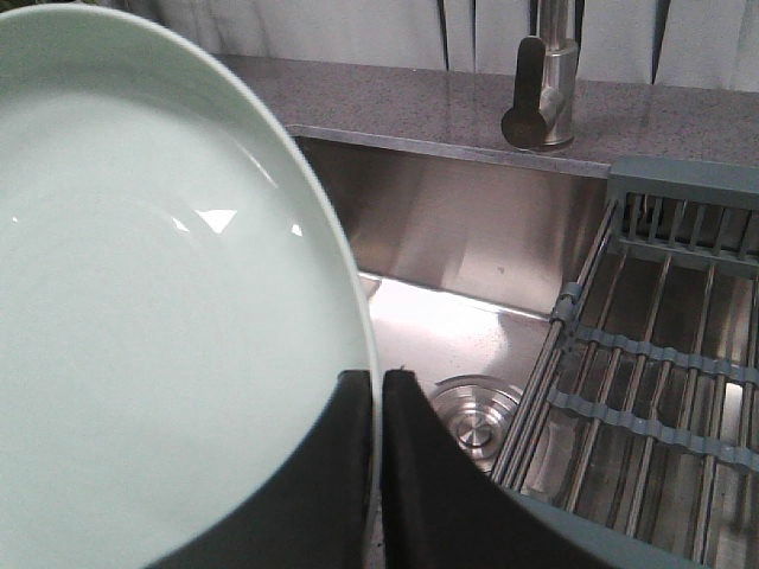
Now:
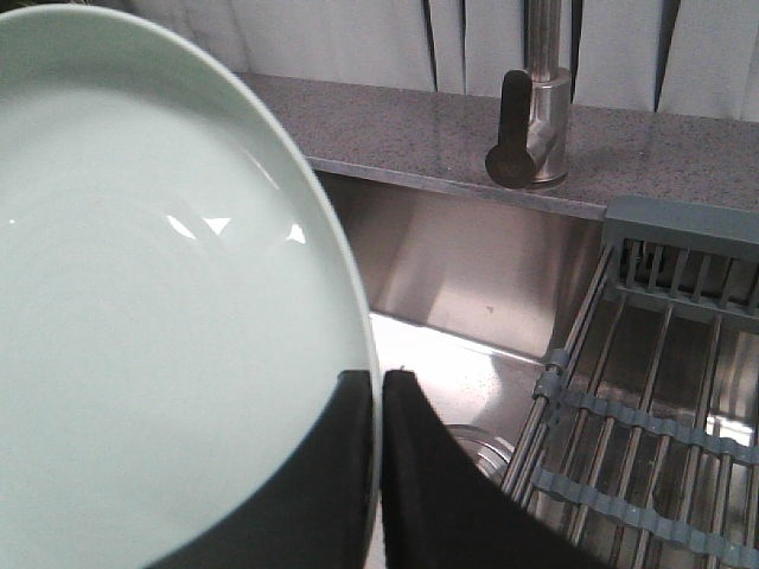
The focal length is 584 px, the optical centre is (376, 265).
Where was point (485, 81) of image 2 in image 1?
[494, 60]
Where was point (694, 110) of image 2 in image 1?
[688, 83]
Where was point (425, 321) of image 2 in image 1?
[437, 285]
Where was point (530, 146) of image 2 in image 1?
[542, 108]
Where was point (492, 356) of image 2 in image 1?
[503, 314]
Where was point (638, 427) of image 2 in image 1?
[642, 355]
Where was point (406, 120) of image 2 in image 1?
[420, 96]
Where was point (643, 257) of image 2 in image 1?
[644, 212]
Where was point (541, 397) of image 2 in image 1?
[557, 321]
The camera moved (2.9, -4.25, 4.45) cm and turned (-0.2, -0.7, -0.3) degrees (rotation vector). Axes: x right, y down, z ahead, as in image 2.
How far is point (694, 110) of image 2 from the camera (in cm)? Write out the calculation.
In image 1: (688, 83)
Lens distortion: small
Corrected for the turn = (688, 83) rotated by (0.2, 0.7, 0.3) degrees = (699, 81)
Parallax in y = 81 - 110 = -29 px
Pixels from centre = 81 - 265 = -184 px
Depth = (focal length × move down - pixels from centre × move ahead) / parallax = (584 × (-4.25) - (-184) × 4.45) / (-29) = (-2482 - (-818.8)) / (-29) = -1663.2 / (-29) = 57.4 cm
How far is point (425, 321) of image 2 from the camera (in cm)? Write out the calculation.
In image 1: (437, 285)
Lens distortion: small
Corrected for the turn = (437, 285) rotated by (0.2, 0.7, 0.3) degrees = (444, 283)
Parallax in y = 283 - 321 = -38 px
Pixels from centre = 283 - 265 = 18 px
Depth = (focal length × move down - pixels from centre × move ahead) / parallax = (584 × (-4.25) - 18 × 4.45) / (-38) = (-2482 - 80.1) / (-38) = -2562.1 / (-38) = 67.4 cm
